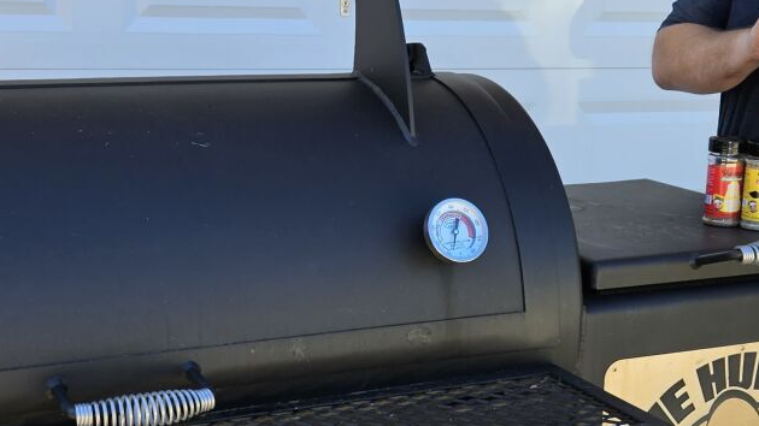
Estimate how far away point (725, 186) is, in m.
1.915
